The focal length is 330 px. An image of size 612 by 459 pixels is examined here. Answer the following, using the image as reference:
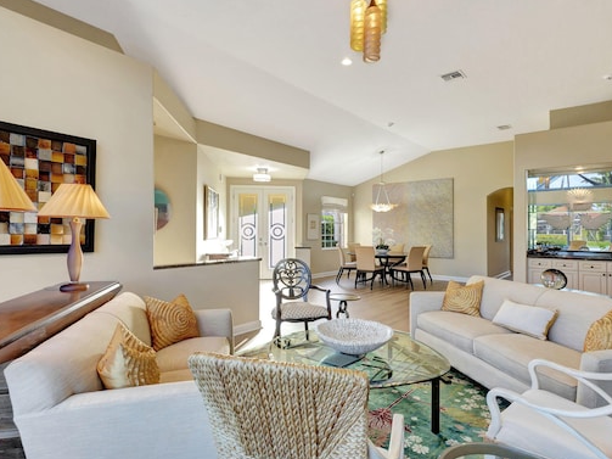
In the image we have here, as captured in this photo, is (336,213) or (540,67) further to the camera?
(336,213)

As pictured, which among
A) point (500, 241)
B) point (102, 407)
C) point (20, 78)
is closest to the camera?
point (102, 407)

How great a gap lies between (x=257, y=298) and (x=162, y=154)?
2.44 m

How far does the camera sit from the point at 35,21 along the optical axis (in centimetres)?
254

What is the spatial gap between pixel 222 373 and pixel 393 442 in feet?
2.13

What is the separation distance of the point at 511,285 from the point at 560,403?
1.68 m

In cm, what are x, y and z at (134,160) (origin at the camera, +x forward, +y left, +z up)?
(310, 160, 65)

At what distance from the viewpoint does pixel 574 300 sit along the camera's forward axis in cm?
250

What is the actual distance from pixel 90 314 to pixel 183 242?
2.98 m

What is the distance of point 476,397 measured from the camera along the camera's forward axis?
2465 millimetres

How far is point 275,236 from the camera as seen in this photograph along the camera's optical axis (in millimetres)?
8061

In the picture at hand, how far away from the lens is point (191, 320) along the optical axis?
2.53 m

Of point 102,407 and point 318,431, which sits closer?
point 318,431

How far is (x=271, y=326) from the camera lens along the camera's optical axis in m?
4.28

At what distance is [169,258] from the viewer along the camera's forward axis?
186 inches

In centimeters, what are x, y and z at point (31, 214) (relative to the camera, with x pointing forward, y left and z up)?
(258, 211, 12)

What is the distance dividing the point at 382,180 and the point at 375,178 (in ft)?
0.82

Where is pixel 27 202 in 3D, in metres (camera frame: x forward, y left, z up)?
(1.44, 1.20, 0.12)

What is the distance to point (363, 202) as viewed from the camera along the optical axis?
9931 millimetres

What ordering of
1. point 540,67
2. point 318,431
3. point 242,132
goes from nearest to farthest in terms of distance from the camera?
point 318,431 < point 540,67 < point 242,132

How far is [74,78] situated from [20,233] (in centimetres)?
131

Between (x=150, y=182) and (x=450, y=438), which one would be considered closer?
(x=450, y=438)

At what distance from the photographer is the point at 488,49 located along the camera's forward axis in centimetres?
343
